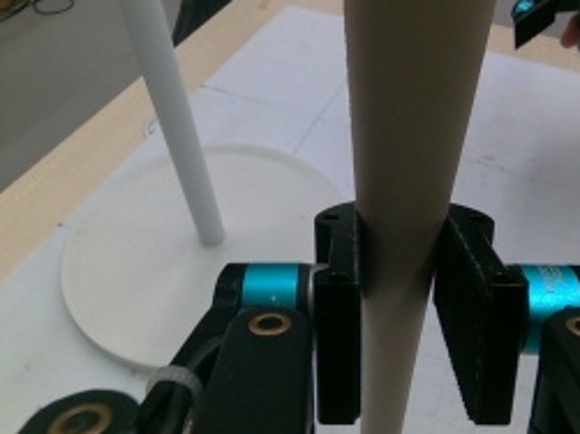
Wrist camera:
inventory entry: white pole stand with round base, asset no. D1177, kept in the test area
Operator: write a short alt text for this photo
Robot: a black and teal robot gripper holds a pale tube near a white stand on a table.
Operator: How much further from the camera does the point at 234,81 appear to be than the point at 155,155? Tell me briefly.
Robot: Just about 75 mm.
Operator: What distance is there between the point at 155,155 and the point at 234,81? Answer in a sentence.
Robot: I get 129 mm.
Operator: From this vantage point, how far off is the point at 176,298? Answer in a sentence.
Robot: It's roughly 348 mm from the lens.
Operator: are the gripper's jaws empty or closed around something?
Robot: closed around a pale tube
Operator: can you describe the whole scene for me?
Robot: a black gripper with teal parts is clamped on a long, pale tube in the foreground. behind it, a thin white pole rises from a round white base on a white surface with a light wood edge. a bit of another dark and teal device and what looks like a fingertip show in the top right corner.
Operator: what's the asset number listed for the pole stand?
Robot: D1177
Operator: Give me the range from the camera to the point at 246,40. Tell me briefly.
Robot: Roughly 617 mm from the viewpoint.
